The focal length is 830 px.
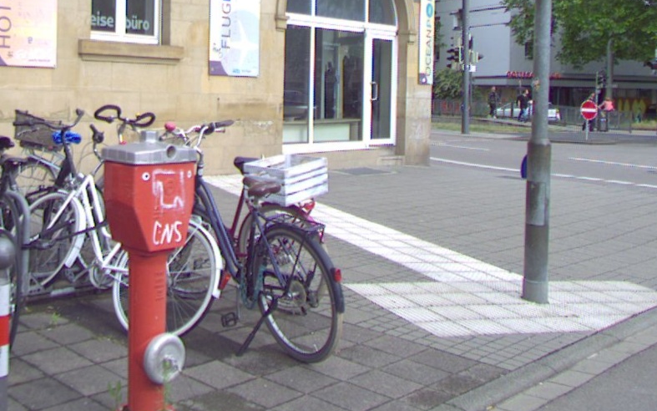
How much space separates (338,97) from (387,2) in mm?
3768

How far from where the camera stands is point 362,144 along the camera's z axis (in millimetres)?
15505

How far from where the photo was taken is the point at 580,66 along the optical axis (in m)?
76.1

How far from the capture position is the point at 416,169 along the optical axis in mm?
15167

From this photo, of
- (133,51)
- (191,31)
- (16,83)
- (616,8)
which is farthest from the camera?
(616,8)

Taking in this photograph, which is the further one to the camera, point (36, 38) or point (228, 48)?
point (228, 48)

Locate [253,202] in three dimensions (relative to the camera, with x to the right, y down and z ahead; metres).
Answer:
(-0.50, -0.01, 5.55)

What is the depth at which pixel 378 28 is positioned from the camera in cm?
1566

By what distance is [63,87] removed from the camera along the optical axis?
9792mm

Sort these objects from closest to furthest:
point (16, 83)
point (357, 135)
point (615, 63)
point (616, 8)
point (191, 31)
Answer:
1. point (16, 83)
2. point (191, 31)
3. point (357, 135)
4. point (616, 8)
5. point (615, 63)

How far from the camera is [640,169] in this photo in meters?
19.6

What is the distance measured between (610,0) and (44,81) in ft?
177

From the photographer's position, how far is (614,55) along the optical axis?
211 feet

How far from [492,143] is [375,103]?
1096cm

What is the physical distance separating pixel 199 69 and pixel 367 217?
3.73 meters

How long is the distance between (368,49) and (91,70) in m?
6.60

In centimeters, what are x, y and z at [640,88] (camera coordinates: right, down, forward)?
(2674, -1026, 8049)

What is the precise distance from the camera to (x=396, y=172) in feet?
47.2

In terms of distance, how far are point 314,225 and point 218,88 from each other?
415 centimetres

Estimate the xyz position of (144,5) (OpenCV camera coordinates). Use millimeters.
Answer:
(-2539, -2671, 11226)

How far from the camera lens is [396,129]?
54.0 ft

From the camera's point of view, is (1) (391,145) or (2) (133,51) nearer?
(2) (133,51)

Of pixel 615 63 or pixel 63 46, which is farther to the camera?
pixel 615 63
